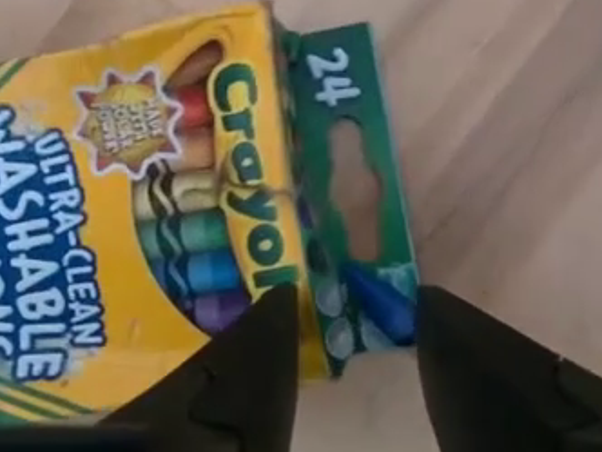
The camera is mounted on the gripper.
**What lateral correction lines the TCP up with the yellow-and-green crayon box at pixel 66,227?**
Approximately 0.055 m to the left.

**how far do the fingers have to go forward to get to the yellow-and-green crayon box at pixel 66,227**
0.007 m along the approach axis.

